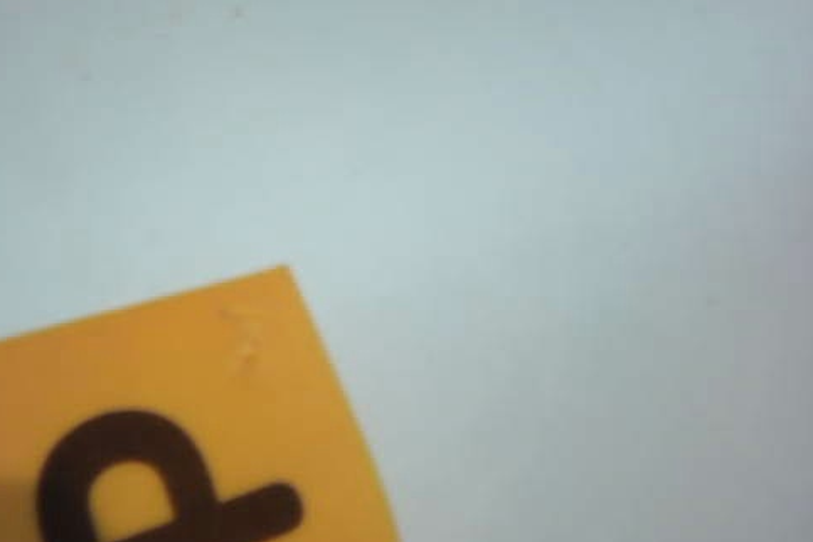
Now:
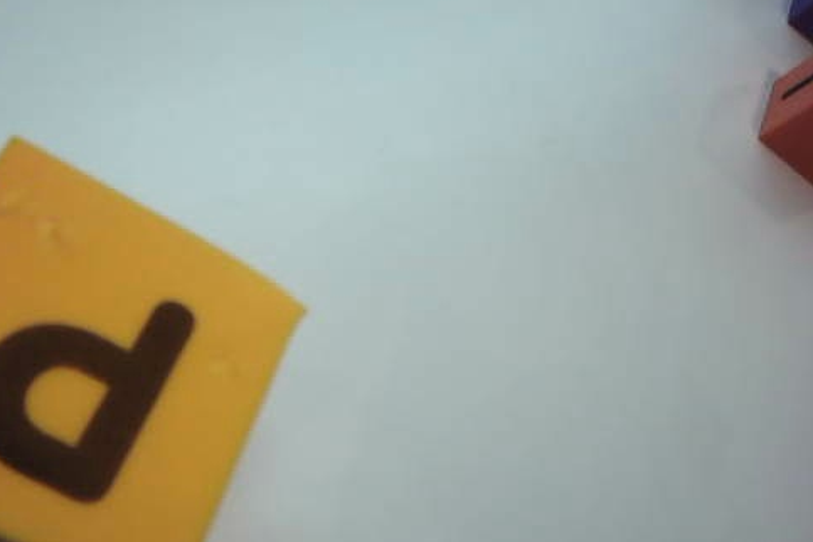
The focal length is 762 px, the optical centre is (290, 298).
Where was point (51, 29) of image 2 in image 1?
[310, 130]
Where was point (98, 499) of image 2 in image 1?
moved
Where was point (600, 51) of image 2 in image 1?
out of view
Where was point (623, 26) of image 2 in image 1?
out of view
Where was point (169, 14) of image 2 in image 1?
[415, 113]
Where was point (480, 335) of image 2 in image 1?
[745, 450]
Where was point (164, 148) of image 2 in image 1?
[412, 243]
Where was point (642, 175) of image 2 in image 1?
out of view
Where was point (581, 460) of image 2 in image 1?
out of view
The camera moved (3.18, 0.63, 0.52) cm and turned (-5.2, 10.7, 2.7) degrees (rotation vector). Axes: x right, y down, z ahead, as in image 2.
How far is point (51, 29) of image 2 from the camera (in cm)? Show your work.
In image 1: (310, 130)
Lens distortion: small
Without the rotation = (310, 130) rotated by (5.2, -10.7, -2.7) degrees = (155, 55)
Shift in x = 155 - 51 = 104 px
Pixels from centre = 155 - 290 = -135 px
Depth = (focal length × move right - pixels from centre × move ahead) / shift = (762 × 3.18 - (-135) × 0.52) / 104 = (2423.16 - (-70.2)) / 104 = 2493.36 / 104 = 24.0 cm
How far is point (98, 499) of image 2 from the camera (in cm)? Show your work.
In image 1: it moved, so can't triangulate
Depth by eye ≈ 9.8 cm
